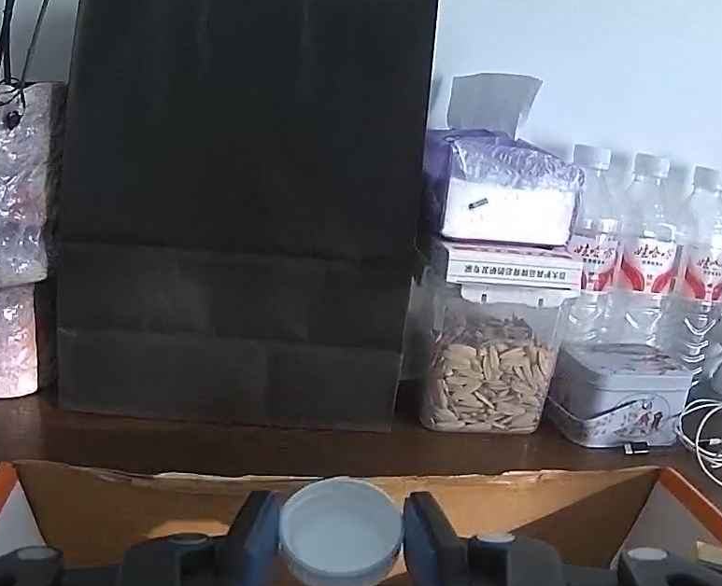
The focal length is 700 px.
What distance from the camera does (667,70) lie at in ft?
1.903

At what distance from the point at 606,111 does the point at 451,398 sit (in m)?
0.295

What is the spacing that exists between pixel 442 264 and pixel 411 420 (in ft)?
0.468

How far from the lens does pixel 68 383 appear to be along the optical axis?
0.484 meters

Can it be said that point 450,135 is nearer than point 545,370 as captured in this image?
Yes

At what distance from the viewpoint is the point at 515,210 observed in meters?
0.465

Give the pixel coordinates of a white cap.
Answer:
(340, 538)

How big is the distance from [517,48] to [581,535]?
1.327 ft

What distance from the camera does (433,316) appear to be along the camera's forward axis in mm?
498

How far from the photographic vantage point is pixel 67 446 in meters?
0.441

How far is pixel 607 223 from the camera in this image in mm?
580

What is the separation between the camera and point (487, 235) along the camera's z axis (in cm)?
46.7

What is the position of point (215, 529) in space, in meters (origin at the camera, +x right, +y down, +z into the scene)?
(-0.066, 0.107, 0.299)

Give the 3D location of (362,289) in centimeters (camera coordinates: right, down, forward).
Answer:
(0.1, -0.2, 48.7)

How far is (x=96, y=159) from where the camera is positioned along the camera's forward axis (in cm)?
45.5

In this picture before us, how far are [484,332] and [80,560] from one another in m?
0.320

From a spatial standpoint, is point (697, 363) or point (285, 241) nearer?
point (285, 241)

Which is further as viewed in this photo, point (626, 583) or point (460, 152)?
point (460, 152)
